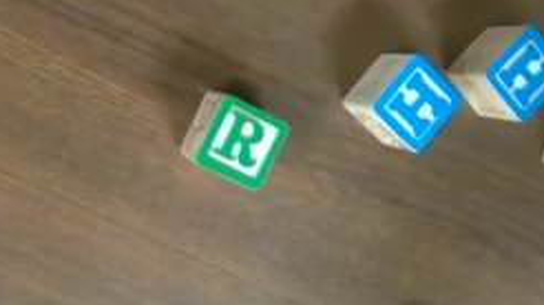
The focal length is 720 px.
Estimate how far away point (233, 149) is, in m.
0.286
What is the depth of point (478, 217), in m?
0.345
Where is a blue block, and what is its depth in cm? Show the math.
Position in the image: (421, 100)
Opposite edges: (391, 130), (443, 78)
Apparent size = √((443 − 391)² + (130 − 78)²) = 74 px
Real size ≈ 3.0 cm
Depth = focal length × real size ÷ apparent size = 720 × 3.0 ÷ 74 = 29.2 cm
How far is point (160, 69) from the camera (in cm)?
30.5
